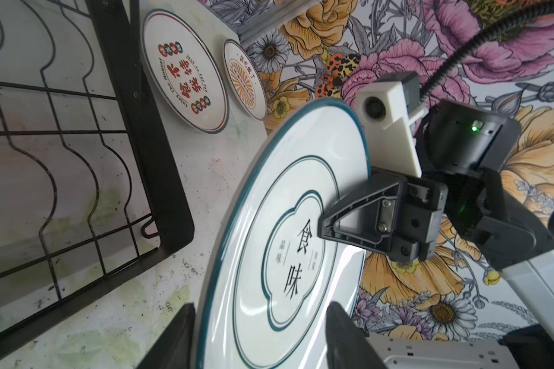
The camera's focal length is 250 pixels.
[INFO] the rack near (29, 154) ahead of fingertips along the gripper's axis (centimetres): 13.1
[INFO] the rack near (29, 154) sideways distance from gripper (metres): left 0.188
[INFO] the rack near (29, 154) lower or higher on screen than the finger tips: higher
